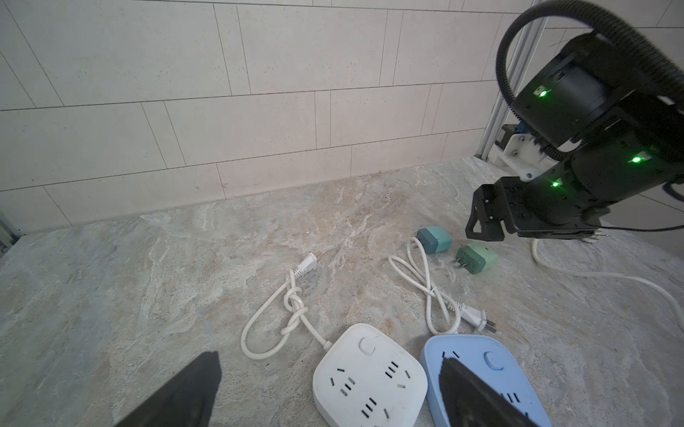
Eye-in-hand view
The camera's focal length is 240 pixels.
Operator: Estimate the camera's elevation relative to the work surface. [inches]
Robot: 11.3
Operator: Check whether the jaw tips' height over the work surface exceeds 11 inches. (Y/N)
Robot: N.
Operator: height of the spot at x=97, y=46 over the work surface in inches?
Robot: 10.6
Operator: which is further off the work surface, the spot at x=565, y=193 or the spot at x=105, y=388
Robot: spot at x=565, y=193
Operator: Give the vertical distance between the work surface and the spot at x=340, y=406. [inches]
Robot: 1.2
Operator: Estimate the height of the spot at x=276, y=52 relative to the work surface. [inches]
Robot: 10.2
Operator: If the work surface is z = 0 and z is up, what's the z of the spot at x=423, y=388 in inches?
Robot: 1.2
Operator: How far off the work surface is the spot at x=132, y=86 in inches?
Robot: 8.5
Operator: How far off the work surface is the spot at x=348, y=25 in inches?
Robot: 11.8
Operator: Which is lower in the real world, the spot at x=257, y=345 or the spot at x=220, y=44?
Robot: spot at x=257, y=345
